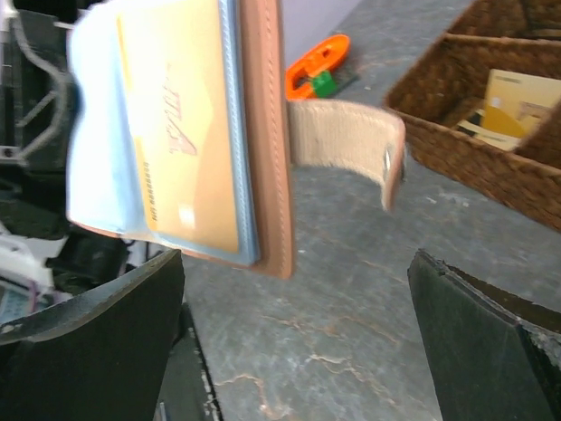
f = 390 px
Q1. Where along the depth axis is the gold-tan credit card at [182, 120], counting from the camera? Give it in meters.
A1. 0.140 meters.

Q2. Which lies at the greater depth: the spot at pixel [34, 91] or the spot at pixel [286, 177]?
A2. The spot at pixel [34, 91].

Q3. what is distance of the spot at pixel [60, 331] to the camera
Give it in meters.
A3. 0.076 meters.

Q4. what depth is the card holder at [267, 129] at
Give it in meters.
A4. 0.124 meters.

Q5. Find the distance between the spot at pixel [35, 147] and the camera. Give it in meters.
A5. 0.221 meters.

Q6. Tell which is farther away: the spot at pixel [347, 170] or the spot at pixel [335, 45].
A6. The spot at pixel [335, 45].

Q7. Estimate how far from the lens the spot at pixel [190, 288] is. Give it in meters.
A7. 0.538 meters.

Q8. In three-dimensional space, how far apart are the card holder at [267, 129] and the gold-tan credit card at [182, 120]? Give it in meters.
A8. 0.035 meters.

